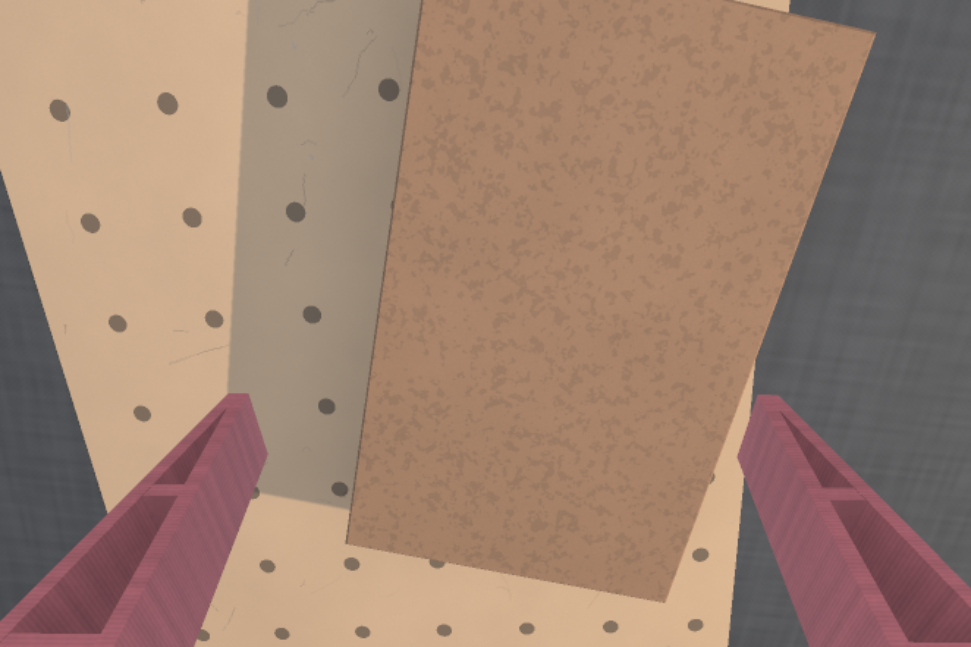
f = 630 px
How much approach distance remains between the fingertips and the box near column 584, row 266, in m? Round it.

The gripper's remaining advance to be level with the box near column 584, row 266 is 0.10 metres.

